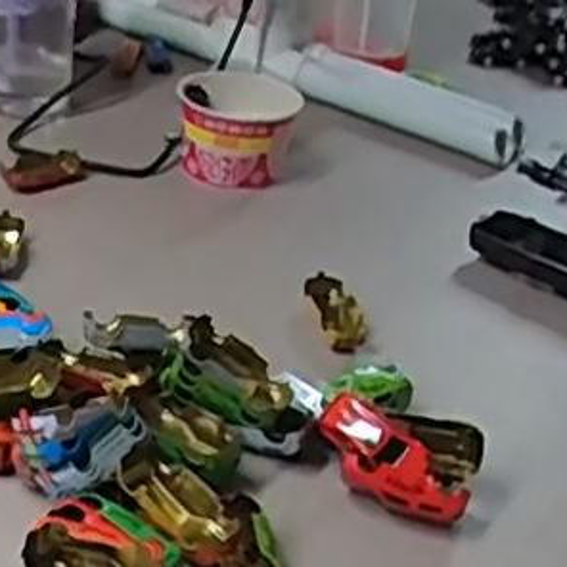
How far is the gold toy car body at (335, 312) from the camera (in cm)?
67.0
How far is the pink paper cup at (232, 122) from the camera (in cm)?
84.6
